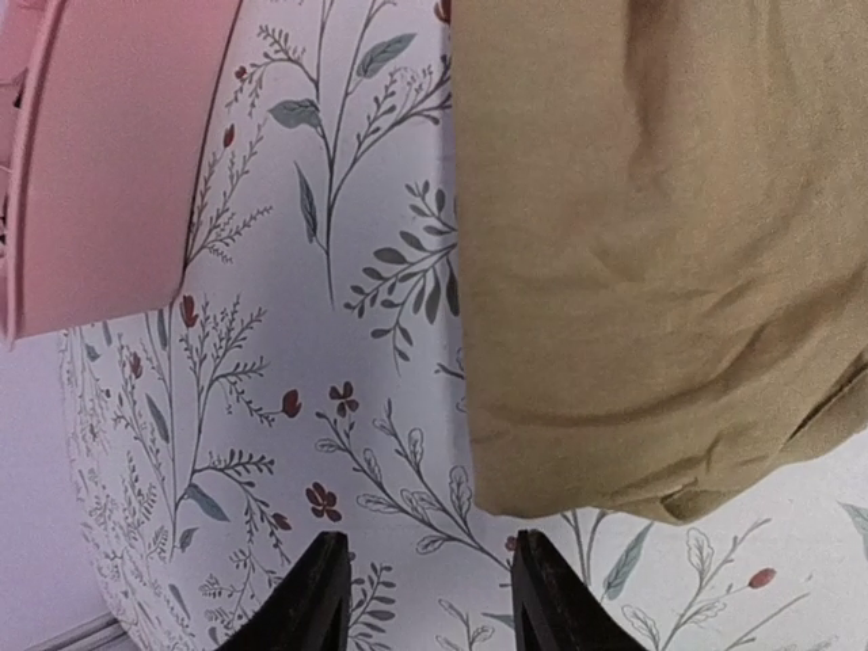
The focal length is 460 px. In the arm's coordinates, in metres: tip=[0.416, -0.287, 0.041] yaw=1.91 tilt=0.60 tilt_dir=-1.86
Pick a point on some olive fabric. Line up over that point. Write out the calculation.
Olive fabric: at (665, 152)
Where the gripper would land: (484, 499)
Offset right in the image ≈ 0.043 m
Offset up in the image ≈ 0.090 m
Image right, in the arm's axes = (cos(yaw), sin(yaw)) = (cos(1.91), sin(1.91)) = (-0.333, 0.943)
Image up, in the arm's axes = (-sin(yaw), cos(yaw)) = (-0.943, -0.333)
Move = offset right × image right + offset up × image up = 0.043 × (-0.333, 0.943) + 0.090 × (-0.943, -0.333) = (-0.099, 0.011) m
New position = tip + move = (0.416, -0.287) + (-0.099, 0.011) = (0.317, -0.276) m
Length of the move = √((-0.099)² + 0.011²) = 0.100 m
Lined up to begin with (within 0.02 m)? 0.100 ≥ 0.02, so no
